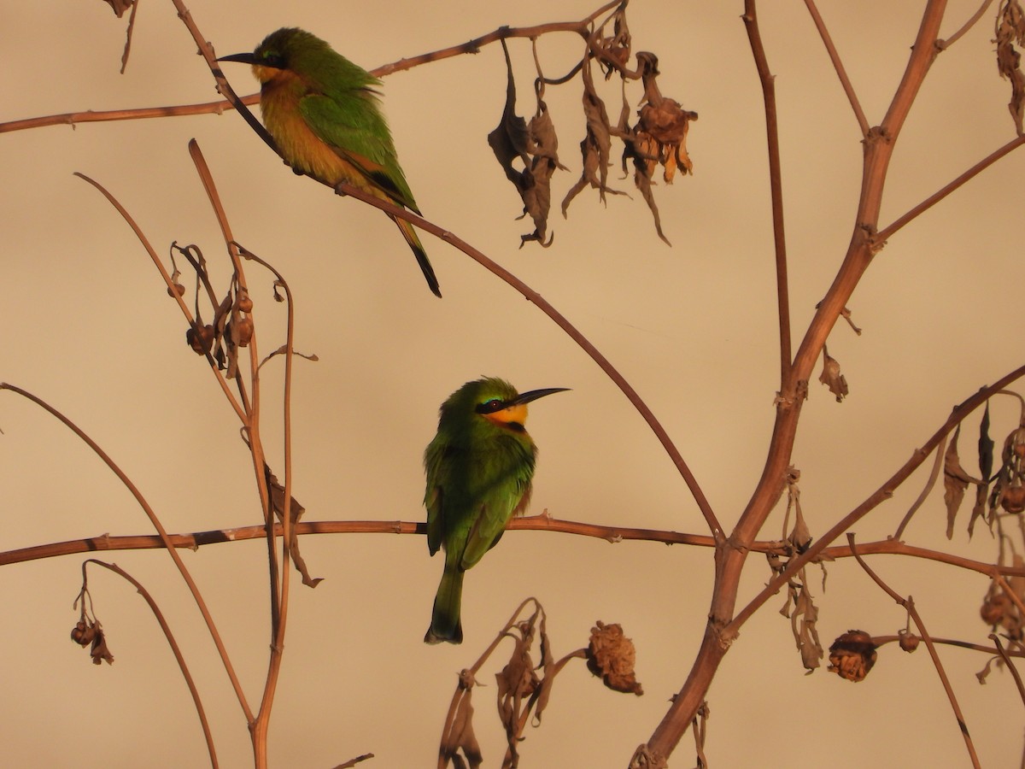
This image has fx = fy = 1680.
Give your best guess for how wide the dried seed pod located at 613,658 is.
0.8 in.

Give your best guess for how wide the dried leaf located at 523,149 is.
1.1 in.

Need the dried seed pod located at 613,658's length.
1.3 in.

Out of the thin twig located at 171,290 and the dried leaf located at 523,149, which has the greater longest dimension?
The thin twig.

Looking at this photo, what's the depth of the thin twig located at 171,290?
27.6 in.

